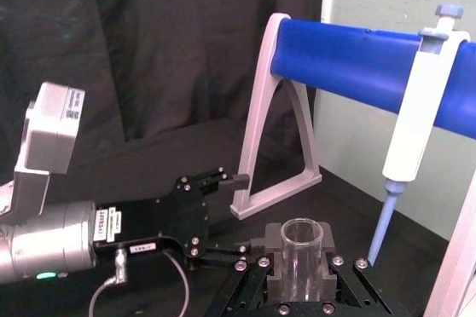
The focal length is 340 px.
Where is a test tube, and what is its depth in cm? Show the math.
Location: (302, 234)
Edges: (282, 259), (320, 259)
Size in pixels = 320 - 282 = 38 px
Real size ~ 1.5 cm
Distance = focal length * real size / size in pixels = 340 * 1.5 / 38 = 13.4 cm
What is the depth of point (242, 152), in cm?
47.8
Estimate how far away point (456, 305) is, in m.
0.26
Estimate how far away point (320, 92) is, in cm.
102.4
